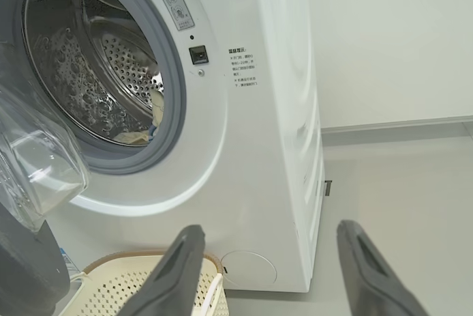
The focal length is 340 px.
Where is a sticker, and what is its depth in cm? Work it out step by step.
Position in the image: (243, 68)
Edge pixels: (240, 47), (246, 87)
Apparent size = sqrt((246 - 240)^2 + (87 - 47)^2) = 40 px
Physical size ≈ 4.6 cm
Depth = focal length * physical size / apparent size = 340 * 4.6 / 40 = 39.1 cm
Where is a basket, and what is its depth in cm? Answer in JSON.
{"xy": [113, 276], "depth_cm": 65.4}
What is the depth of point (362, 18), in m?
0.909
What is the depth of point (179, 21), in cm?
40.5
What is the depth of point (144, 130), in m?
0.710
